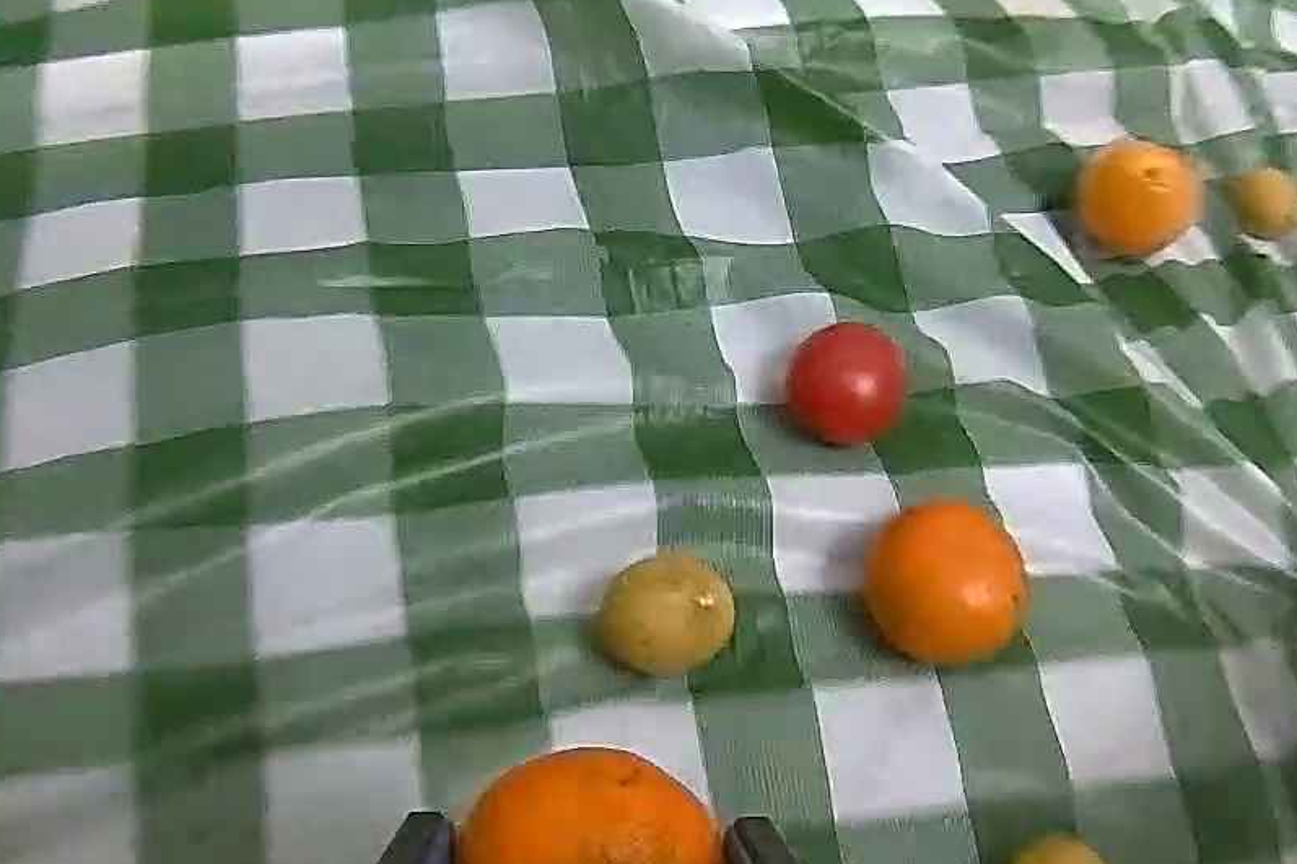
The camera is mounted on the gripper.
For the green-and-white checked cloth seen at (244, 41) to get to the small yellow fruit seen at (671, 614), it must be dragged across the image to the right.
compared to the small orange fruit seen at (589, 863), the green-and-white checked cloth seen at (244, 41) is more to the left in this shot.
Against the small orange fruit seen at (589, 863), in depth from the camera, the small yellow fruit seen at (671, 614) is farther.
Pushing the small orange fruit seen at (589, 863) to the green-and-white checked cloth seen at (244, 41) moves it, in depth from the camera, farther
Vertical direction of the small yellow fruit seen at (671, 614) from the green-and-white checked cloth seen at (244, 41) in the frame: down
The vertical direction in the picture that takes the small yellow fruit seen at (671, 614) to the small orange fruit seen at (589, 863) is down.
